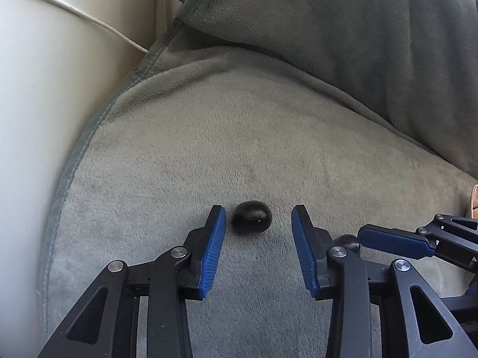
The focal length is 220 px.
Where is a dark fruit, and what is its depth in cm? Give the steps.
Pixel: (251, 221)
Endpoints: (230, 221), (271, 214)
Size in pixels = √((271 - 230)² + (221 - 214)²) = 42 px
True size ≈ 2.3 cm
Depth = focal length · true size / size in pixels = 220 · 2.3 / 42 = 12.0 cm
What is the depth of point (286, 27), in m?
0.154
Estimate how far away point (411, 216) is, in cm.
17.1
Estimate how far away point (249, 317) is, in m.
0.096
